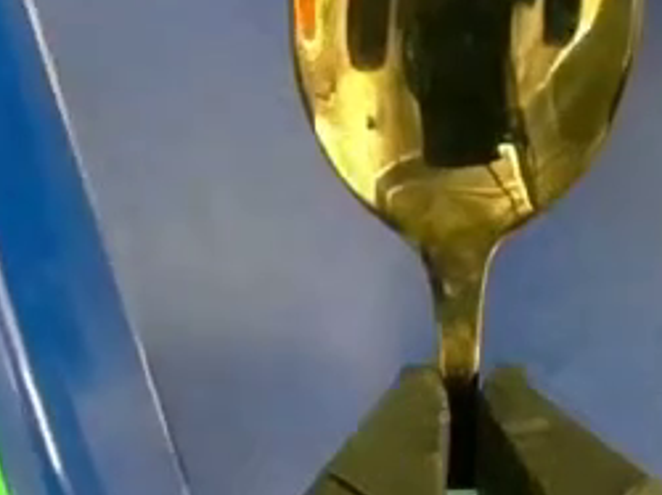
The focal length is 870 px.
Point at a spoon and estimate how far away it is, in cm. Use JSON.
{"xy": [462, 11], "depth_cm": 9.8}
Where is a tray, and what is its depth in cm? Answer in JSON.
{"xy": [6, 273], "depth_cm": 14.7}
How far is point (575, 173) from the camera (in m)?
0.10
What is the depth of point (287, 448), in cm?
15.5
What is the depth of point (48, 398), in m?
0.15
